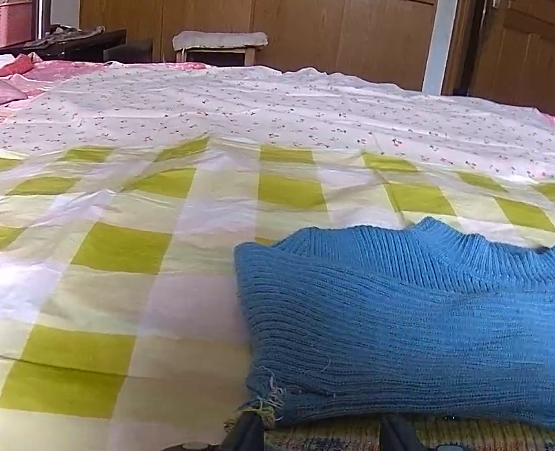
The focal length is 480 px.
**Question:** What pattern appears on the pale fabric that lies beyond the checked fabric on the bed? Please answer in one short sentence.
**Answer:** It bears a scattered pattern of small reddish floral motifs.

**Question:** I'd like to know which is nearer the camera: the blue sweater located at <478, 329> or the checked bedsheet located at <110, 252>.
**Answer:** The blue sweater.

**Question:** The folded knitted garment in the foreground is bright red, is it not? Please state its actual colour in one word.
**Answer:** Blue

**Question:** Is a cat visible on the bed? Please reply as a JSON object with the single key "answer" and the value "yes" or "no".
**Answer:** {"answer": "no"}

**Question:** Compare the surface at <481, 339> with the surface at <242, 174>: which one is closer to the camera?
**Answer:** The surface at <481, 339>.

